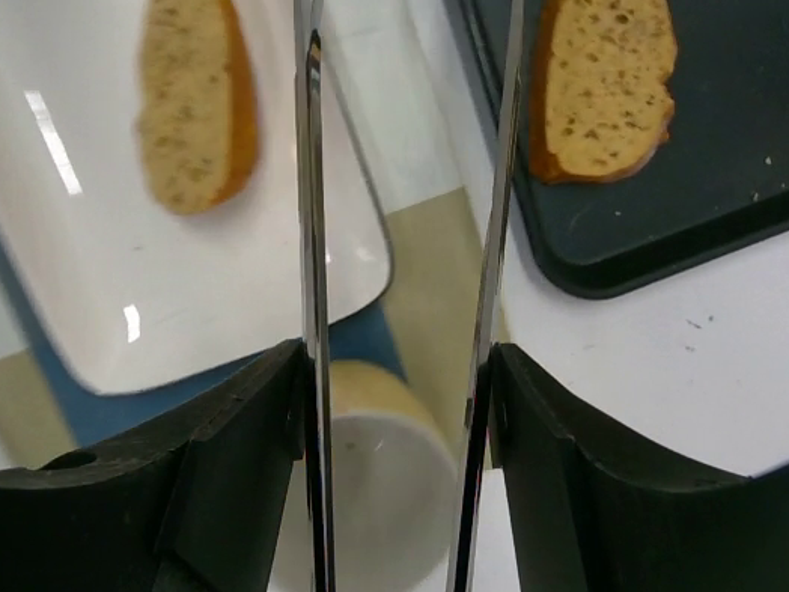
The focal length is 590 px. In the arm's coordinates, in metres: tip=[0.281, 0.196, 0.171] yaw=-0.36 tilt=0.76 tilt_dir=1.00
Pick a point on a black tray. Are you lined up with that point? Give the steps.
Black tray: pixel (780, 80)
Spot straight below the gripper: (356, 283)
Error right in the image ≈ 0.240 m
Error up in the image ≈ 0.105 m
Image right, in the arm's axes = (cos(yaw), sin(yaw)) = (cos(-0.36), sin(-0.36)) = (0.936, -0.352)
Image up, in the arm's axes = (-sin(yaw), cos(yaw)) = (0.352, 0.936)
Move = error right × image right + error up × image up = 0.240 × (0.936, -0.352) + 0.105 × (0.352, 0.936) = (0.262, 0.014) m
Goal = tip + move = (0.281, 0.196) + (0.262, 0.014) = (0.543, 0.210) m
Length of the move = √(0.262² + 0.014²) = 0.262 m
Lined up (within 0.02 m)? 0.262 ≥ 0.02, so no
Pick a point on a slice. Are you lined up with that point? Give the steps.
Slice: pixel (604, 109)
Spot straight below the gripper: (356, 283)
Error right in the image ≈ 0.123 m
Error up in the image ≈ 0.083 m
Image right, in the arm's axes = (cos(yaw), sin(yaw)) = (cos(-0.36), sin(-0.36)) = (0.936, -0.352)
Image up, in the arm's axes = (-sin(yaw), cos(yaw)) = (0.352, 0.936)
Move = error right × image right + error up × image up = 0.123 × (0.936, -0.352) + 0.083 × (0.352, 0.936) = (0.144, 0.034) m
Goal = tip + move = (0.281, 0.196) + (0.144, 0.034) = (0.425, 0.230) m
Length of the move = √(0.144² + 0.034²) = 0.148 m
Lined up (within 0.02 m)? 0.148 ≥ 0.02, so no
